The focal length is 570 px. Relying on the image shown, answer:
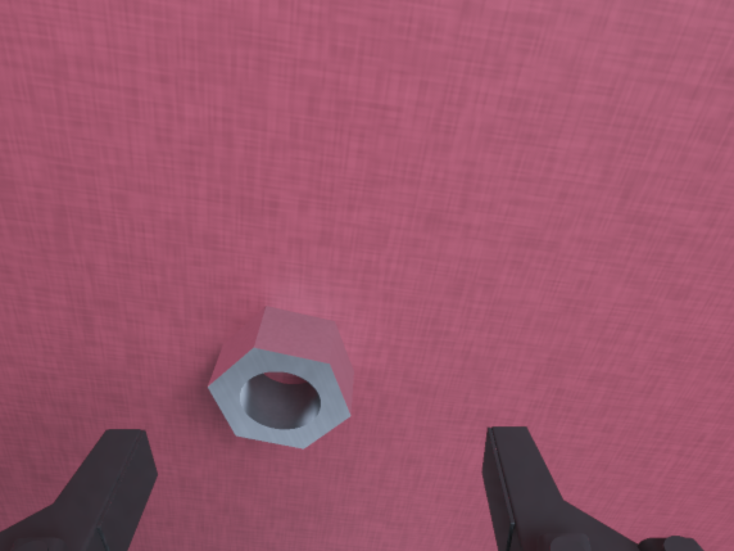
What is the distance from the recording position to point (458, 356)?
19.0 cm

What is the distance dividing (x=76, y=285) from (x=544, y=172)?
144 mm

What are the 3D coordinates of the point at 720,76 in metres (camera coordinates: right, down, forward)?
(0.086, -0.048, 0.138)

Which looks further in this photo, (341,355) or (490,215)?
(341,355)

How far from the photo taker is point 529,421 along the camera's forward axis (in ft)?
0.68

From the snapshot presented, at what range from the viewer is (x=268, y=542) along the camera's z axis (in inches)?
9.91

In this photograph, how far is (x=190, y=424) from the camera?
0.694 ft

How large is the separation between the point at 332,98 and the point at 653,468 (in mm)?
183

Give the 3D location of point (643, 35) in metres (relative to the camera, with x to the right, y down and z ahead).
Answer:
(0.065, -0.056, 0.134)

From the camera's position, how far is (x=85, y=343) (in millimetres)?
191

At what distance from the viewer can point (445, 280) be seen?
0.17 metres

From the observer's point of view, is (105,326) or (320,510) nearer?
(105,326)

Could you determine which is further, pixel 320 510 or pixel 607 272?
pixel 320 510

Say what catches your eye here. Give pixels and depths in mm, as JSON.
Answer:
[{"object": "nut", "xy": [272, 398], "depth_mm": 191}]

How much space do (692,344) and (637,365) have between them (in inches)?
0.71

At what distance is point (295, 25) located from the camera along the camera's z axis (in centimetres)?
13.5

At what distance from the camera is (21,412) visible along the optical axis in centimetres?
21.1

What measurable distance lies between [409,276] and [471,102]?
0.06 m
